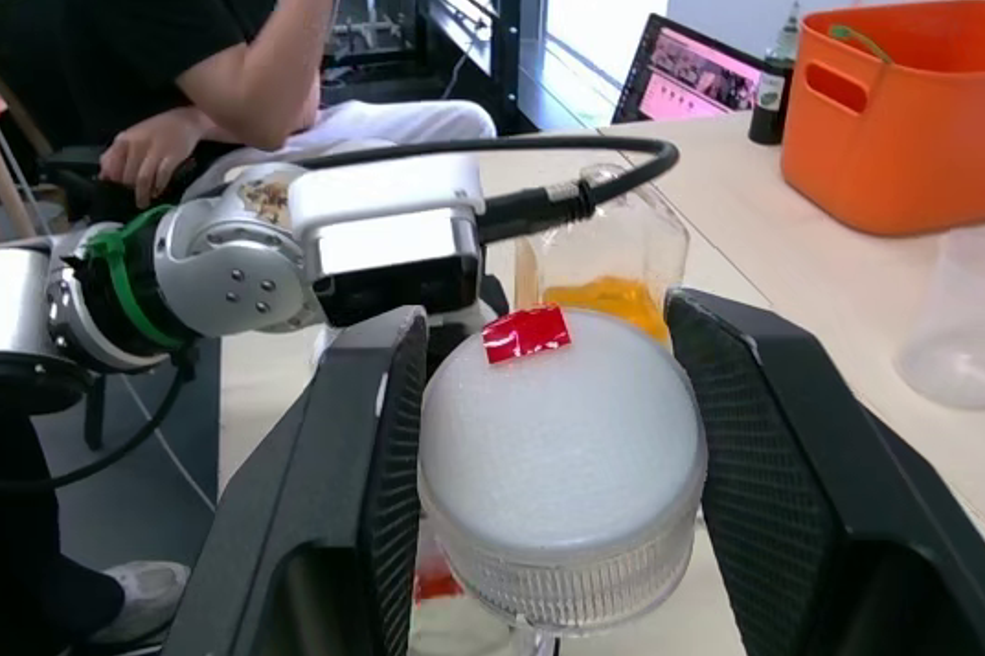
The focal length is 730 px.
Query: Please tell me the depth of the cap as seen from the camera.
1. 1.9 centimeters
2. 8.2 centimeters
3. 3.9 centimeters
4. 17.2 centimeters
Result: 2
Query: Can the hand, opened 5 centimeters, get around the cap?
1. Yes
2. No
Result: 1
